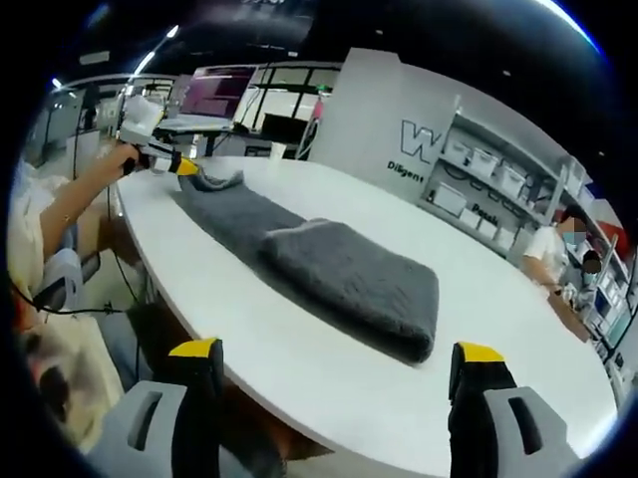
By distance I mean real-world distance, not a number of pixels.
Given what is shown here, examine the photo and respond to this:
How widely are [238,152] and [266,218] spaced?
233.3cm

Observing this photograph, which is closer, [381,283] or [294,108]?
[381,283]

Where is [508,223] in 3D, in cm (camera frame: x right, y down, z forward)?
(242.7, -32.6, 208.7)

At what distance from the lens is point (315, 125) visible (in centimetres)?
257.6

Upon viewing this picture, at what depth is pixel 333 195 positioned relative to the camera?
64.4cm

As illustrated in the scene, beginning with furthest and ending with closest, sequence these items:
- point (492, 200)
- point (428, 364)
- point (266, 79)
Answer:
point (266, 79) > point (492, 200) > point (428, 364)

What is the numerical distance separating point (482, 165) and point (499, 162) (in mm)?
774

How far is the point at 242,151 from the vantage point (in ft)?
7.17

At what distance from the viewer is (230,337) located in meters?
0.15

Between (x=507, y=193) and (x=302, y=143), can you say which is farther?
(x=302, y=143)

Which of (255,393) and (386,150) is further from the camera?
(386,150)

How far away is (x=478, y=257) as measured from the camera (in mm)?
682

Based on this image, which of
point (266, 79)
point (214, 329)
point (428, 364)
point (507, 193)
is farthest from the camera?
point (266, 79)

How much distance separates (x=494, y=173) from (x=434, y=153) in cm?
88.7

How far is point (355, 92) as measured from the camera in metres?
2.40

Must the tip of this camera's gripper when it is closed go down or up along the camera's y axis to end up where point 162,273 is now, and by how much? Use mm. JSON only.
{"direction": "up", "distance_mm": 28}

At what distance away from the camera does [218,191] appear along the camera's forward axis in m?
0.37

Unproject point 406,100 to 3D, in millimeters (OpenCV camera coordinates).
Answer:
(1034, -2009, 2216)

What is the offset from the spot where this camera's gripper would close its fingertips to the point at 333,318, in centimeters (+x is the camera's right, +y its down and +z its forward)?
(-0.8, 1.7, 8.1)

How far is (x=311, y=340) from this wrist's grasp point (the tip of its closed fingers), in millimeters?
61

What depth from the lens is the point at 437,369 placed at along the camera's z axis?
0.18 meters

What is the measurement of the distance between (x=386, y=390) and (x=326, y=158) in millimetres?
3099

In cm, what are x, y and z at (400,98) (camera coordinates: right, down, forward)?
(95.7, -204.7, 223.4)

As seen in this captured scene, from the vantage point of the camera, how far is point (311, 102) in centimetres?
319.7

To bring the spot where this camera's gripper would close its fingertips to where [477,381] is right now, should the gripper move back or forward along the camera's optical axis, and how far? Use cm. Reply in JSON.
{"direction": "back", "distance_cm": 7.0}

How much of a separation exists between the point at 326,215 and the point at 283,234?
0.23 metres

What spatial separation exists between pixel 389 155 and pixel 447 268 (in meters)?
2.58
